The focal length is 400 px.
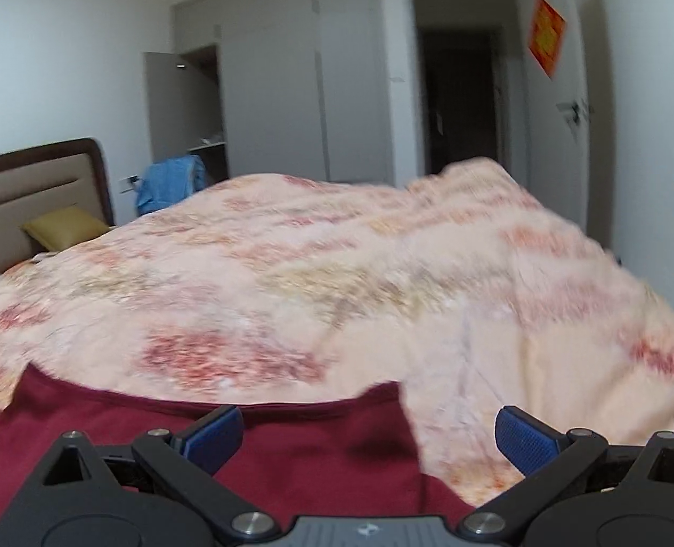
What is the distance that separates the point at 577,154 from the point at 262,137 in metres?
2.160

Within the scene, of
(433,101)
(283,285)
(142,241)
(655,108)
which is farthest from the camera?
(433,101)

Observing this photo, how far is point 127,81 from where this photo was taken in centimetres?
238.3

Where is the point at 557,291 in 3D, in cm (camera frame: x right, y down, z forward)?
(24.3, 1.6, 39.0)

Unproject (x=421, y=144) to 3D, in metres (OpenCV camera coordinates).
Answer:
(0.577, -0.920, 2.659)

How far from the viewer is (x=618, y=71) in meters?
1.610

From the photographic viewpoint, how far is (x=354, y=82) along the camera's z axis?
2586mm

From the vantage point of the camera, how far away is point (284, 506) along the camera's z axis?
0.638 feet

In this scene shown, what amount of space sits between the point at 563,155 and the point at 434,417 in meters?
2.175

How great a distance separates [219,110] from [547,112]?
2.861 m

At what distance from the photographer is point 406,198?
113.7 centimetres

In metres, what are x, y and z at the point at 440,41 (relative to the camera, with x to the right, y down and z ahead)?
(1.019, -2.479, 3.558)

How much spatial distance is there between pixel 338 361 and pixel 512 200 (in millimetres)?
698

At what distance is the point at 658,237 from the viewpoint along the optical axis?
4.816ft

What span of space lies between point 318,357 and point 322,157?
2.611m

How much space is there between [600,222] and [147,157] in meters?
3.184

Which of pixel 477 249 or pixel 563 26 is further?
pixel 563 26

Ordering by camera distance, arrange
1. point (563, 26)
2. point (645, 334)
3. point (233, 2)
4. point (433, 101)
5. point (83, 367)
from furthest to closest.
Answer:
point (433, 101) → point (233, 2) → point (563, 26) → point (83, 367) → point (645, 334)

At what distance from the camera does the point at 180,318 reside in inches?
19.76

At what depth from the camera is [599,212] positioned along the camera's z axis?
6.804 ft

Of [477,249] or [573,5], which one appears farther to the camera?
[573,5]

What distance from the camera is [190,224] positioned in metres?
1.278

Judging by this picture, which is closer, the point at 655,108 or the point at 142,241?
the point at 142,241
